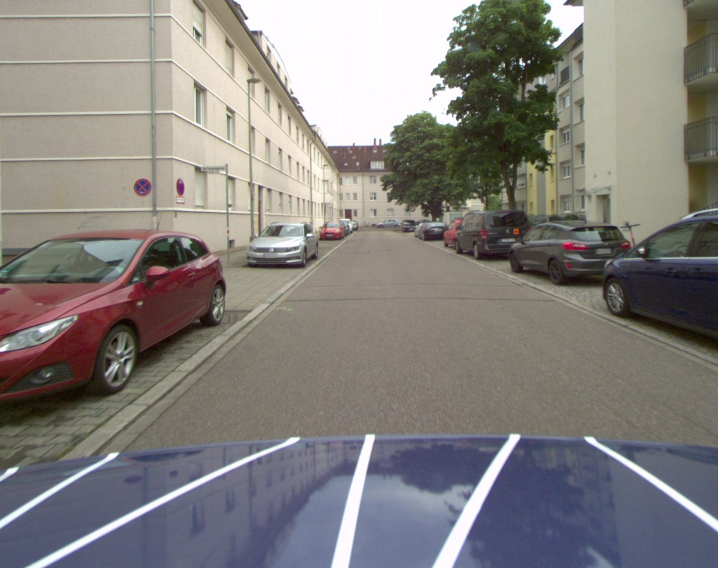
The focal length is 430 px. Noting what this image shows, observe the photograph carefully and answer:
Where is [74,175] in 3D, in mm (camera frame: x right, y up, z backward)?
(-8805, 3386, -13149)

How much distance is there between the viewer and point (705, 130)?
13545mm

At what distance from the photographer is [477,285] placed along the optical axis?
10808mm

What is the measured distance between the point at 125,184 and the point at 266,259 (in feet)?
17.9

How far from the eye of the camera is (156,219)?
1325cm

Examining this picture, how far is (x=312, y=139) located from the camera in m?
42.5

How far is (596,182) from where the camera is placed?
53.2 ft

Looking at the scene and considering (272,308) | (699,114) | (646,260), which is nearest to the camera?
(646,260)

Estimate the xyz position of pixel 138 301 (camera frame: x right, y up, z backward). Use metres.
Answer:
(-2.19, -0.15, -4.40)

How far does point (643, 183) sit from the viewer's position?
48.1 feet

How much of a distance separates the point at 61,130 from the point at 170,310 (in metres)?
11.8

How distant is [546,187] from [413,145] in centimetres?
2531

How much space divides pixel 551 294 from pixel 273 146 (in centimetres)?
2111

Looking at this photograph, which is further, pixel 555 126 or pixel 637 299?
pixel 555 126

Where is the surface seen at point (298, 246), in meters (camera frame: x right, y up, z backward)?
(-1.92, 1.21, -13.57)

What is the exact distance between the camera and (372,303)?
851 centimetres

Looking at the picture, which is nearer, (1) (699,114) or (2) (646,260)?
(2) (646,260)

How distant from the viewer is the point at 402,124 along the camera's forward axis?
199 ft

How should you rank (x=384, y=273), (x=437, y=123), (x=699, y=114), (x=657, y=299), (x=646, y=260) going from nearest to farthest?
(x=657, y=299) < (x=646, y=260) < (x=384, y=273) < (x=699, y=114) < (x=437, y=123)

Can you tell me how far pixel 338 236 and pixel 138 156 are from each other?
20.1 m

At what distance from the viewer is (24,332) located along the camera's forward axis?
11.4ft

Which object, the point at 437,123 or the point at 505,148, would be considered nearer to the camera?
the point at 505,148

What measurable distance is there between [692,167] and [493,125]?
12451mm
